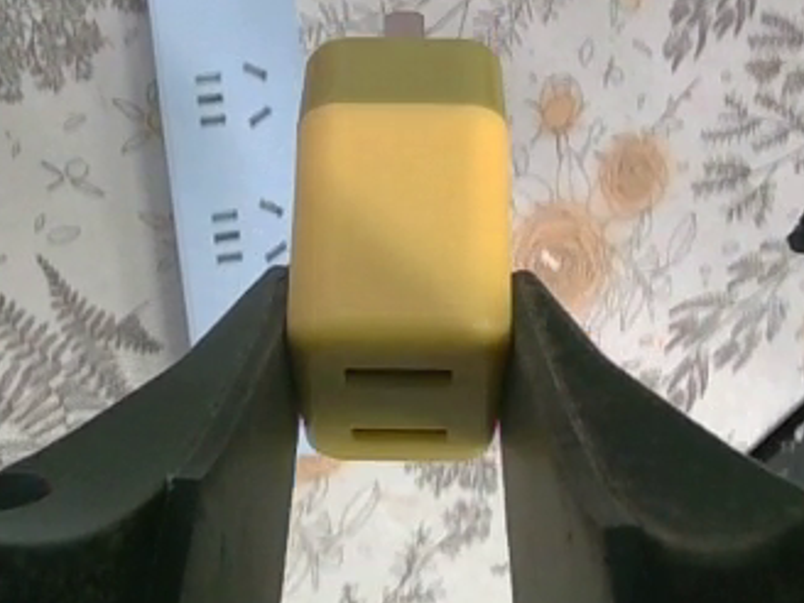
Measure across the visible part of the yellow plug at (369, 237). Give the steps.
Real size ≈ 2.5 cm
Edges: (292, 237), (508, 237)
Size in pixels = 508 − 292 = 216 px
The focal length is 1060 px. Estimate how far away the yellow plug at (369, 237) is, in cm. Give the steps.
Distance from the camera = focal length × real size / size in pixels = 1060 × 2.5 / 216 = 12.3 cm
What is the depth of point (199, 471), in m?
0.08
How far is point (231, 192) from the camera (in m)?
0.32
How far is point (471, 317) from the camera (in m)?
0.12
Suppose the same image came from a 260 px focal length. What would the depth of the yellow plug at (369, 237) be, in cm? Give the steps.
Distance from the camera = focal length × real size / size in pixels = 260 × 2.5 / 216 = 3.0 cm
